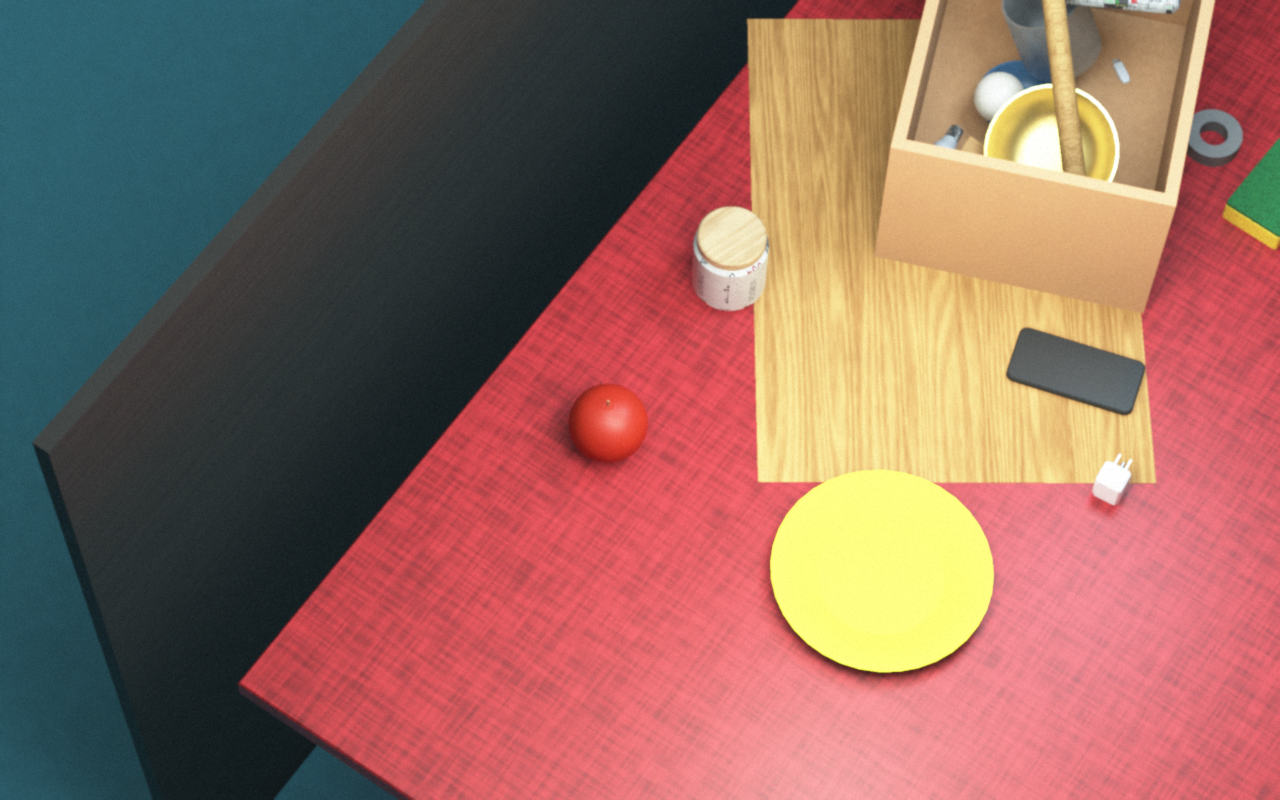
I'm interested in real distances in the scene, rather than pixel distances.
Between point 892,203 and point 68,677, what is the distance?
145.5 centimetres

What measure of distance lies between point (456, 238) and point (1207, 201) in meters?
0.850

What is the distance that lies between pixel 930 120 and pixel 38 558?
146.6 cm

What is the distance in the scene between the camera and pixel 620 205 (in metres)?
4.083

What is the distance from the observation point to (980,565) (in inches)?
129.52

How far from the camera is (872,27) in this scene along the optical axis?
363.3cm

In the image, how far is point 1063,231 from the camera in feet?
11.003

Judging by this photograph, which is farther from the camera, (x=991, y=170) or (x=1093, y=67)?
(x=1093, y=67)

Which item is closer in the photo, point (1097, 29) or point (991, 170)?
point (991, 170)

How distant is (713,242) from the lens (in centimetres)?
337.9

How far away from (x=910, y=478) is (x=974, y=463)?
0.080m

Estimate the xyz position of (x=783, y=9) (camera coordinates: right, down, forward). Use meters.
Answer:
(0.192, -0.523, 4.240)

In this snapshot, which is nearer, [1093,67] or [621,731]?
[621,731]

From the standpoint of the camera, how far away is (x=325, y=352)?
346.5 centimetres

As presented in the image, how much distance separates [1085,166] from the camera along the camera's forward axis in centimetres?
345.5

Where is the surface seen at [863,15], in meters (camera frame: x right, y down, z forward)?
(0.257, -0.442, 3.641)

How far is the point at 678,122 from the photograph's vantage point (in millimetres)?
4108

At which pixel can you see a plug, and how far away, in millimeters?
(1121, 71), 3595 millimeters
